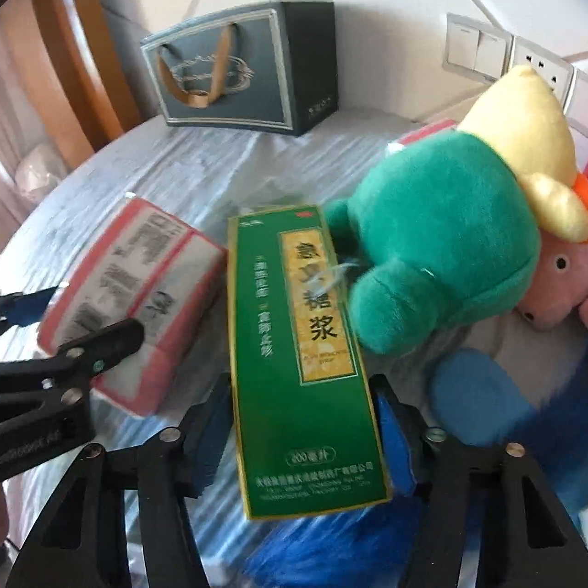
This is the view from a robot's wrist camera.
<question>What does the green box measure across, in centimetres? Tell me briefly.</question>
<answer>Around 5.1 centimeters across.</answer>
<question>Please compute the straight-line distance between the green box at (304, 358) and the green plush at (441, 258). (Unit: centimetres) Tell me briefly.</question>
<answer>Somewhere around 6.6 centimeters.</answer>
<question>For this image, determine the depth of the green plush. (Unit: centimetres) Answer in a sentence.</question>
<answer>That's 10.0 centimeters.</answer>
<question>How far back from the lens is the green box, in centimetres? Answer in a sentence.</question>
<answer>I'd estimate 10.7 centimeters.</answer>
